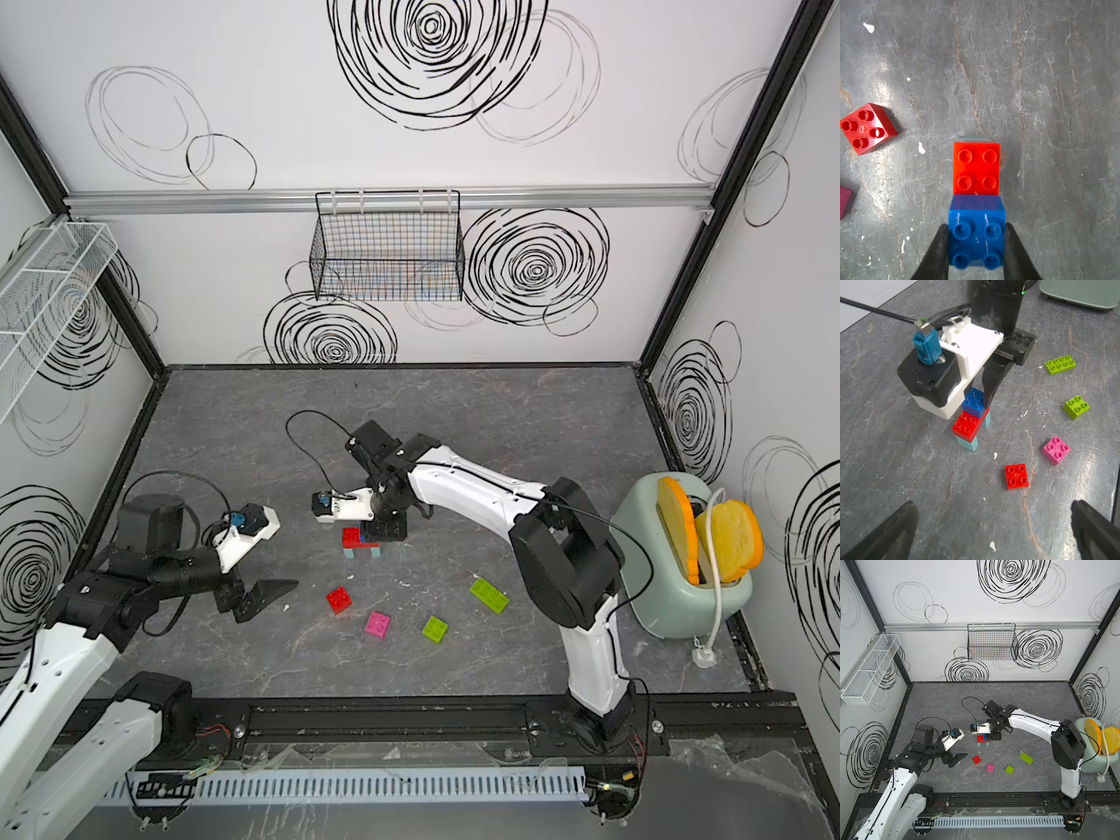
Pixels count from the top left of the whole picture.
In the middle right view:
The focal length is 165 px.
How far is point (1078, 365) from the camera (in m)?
0.38
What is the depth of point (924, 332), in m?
0.10
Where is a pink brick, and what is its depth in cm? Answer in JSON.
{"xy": [1055, 449], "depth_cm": 26.6}
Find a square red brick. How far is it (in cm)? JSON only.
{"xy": [1016, 476], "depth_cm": 24.7}
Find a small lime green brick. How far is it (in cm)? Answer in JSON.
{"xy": [1076, 407], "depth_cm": 30.0}
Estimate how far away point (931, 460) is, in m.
0.28
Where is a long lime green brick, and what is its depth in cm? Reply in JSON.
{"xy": [1060, 364], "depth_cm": 36.7}
